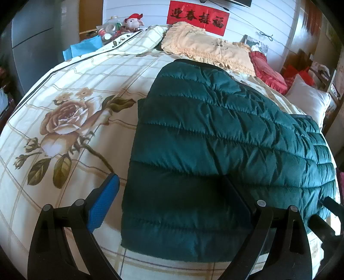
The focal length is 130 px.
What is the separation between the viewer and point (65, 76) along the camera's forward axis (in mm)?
300

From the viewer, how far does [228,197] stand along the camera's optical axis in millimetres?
87

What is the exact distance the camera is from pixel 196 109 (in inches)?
5.06

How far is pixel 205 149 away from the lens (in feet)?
0.358

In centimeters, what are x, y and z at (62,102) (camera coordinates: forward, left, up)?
(24.8, 27.7, 10.1)

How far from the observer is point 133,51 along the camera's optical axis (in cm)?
59.5

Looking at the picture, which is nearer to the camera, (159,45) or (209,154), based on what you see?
(209,154)

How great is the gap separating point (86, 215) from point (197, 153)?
9.4 centimetres

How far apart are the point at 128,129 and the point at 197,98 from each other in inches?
5.00

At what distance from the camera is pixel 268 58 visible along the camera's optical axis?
30.27 inches

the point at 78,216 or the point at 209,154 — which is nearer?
the point at 78,216

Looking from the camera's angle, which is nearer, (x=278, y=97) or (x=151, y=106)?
(x=151, y=106)

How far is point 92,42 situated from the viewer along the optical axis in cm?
54.5

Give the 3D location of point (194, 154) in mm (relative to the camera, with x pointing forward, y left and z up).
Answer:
(108, -20, -11)

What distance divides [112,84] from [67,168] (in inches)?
9.55

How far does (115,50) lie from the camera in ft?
1.805

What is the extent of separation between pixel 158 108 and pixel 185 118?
0.032m
